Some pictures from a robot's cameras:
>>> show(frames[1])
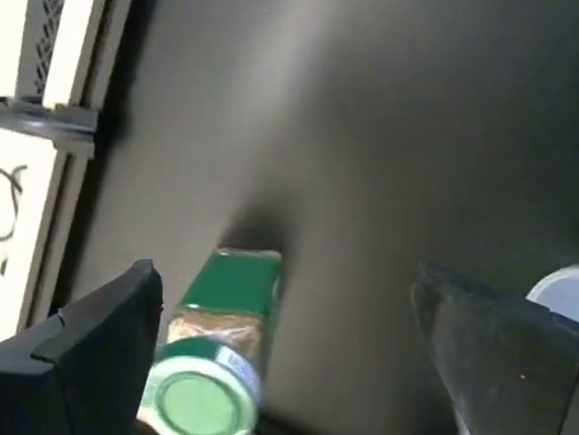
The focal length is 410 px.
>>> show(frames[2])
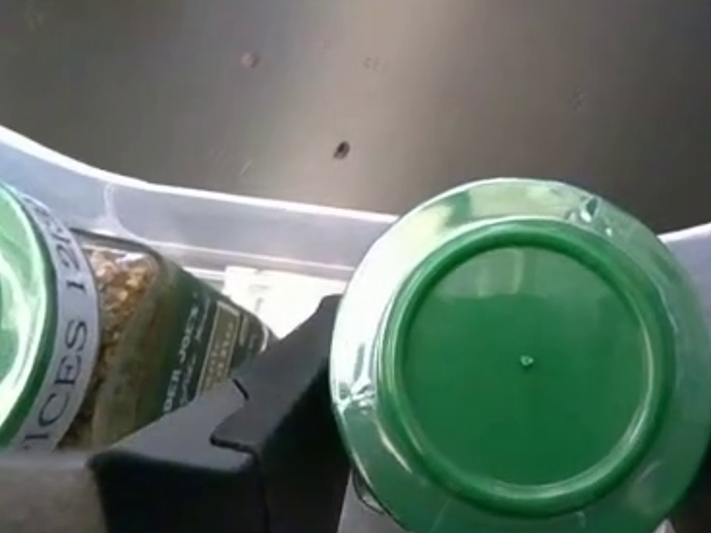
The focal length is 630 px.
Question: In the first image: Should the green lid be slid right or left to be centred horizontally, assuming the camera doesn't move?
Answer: right

